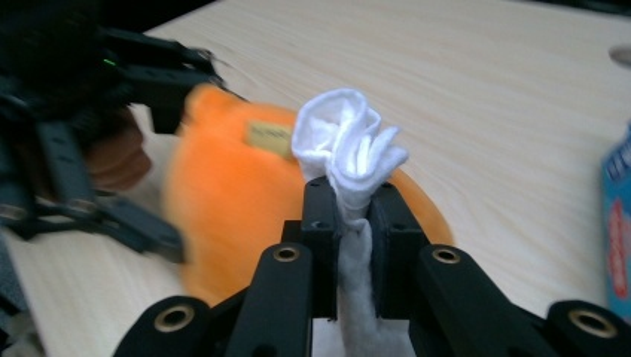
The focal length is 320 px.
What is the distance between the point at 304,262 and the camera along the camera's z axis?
0.213ft

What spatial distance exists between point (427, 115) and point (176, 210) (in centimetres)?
23.5

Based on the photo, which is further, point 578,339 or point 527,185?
point 527,185

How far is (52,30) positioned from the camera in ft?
0.42

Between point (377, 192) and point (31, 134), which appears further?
point (31, 134)

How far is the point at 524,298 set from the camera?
18.0 cm

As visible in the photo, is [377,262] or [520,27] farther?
[520,27]

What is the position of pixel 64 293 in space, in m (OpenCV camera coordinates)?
(-0.167, 0.077, 0.214)

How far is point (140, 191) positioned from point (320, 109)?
21.6cm

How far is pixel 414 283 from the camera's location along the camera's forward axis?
7.3 cm

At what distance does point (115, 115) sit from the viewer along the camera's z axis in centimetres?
18.3

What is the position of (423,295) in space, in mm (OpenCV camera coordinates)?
(22, 24, 67)

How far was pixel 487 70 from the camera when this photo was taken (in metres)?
0.33

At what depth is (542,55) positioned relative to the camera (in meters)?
0.34

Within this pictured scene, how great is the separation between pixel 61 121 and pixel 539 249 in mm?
268

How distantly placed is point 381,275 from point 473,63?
337mm

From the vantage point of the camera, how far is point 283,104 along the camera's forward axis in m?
0.33

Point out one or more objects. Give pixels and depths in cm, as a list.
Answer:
- white wipe (350, 152): 9.8 cm
